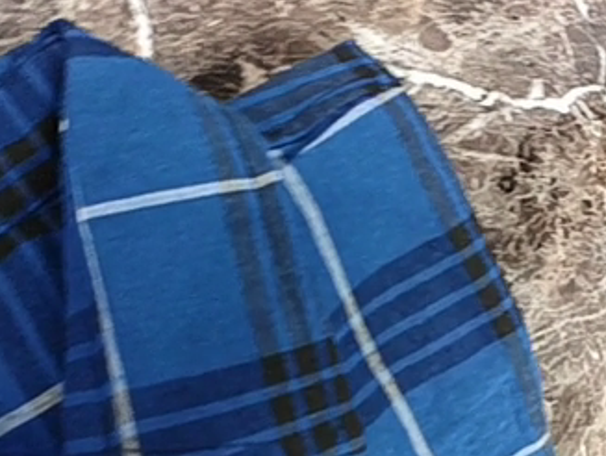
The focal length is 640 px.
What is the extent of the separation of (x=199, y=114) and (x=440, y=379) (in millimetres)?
104

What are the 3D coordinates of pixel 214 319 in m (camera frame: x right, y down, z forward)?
(-0.021, 0.021, 0.145)

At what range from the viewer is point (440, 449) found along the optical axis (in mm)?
188

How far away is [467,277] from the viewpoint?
7.27 inches

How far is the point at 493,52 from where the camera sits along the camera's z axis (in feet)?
0.868

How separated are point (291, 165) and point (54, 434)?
0.088 m

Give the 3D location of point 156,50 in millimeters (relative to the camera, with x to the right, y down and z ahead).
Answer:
(-47, -58, 198)

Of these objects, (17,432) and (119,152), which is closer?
(17,432)

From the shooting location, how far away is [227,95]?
0.206 meters

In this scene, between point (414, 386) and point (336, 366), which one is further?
point (414, 386)

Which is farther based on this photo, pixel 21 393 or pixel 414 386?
pixel 414 386

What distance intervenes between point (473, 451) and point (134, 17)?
179 mm

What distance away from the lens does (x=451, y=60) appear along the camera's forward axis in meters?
0.252

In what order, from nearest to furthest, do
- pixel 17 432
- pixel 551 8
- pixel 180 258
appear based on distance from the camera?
1. pixel 17 432
2. pixel 180 258
3. pixel 551 8

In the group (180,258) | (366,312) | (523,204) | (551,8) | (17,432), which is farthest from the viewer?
(551,8)

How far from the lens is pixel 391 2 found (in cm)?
24.4

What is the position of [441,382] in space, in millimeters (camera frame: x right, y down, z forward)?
(42, 46, 185)

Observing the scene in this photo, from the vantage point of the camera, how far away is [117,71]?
15.5 centimetres

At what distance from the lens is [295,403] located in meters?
0.147

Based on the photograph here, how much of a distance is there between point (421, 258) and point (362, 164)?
33 millimetres

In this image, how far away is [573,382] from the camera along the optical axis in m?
0.256

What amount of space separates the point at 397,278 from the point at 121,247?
81mm
